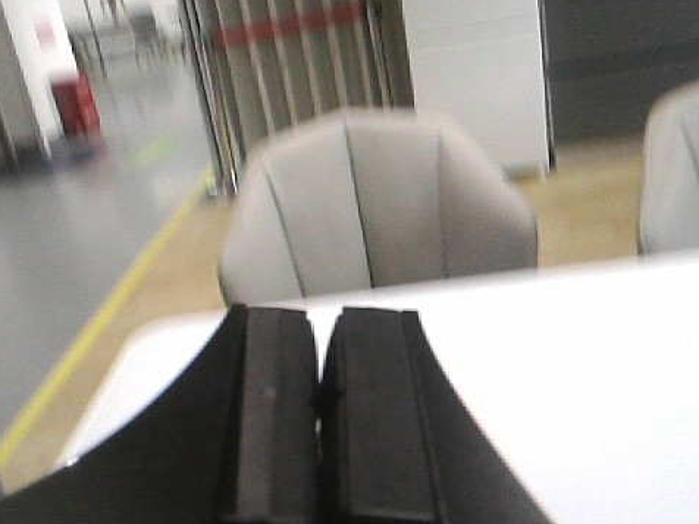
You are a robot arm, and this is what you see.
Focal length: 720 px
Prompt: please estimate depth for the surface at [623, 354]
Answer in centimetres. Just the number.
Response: 74.9

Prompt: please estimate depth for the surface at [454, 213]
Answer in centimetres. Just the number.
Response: 116.7

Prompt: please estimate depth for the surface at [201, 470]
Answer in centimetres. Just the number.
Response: 7.5

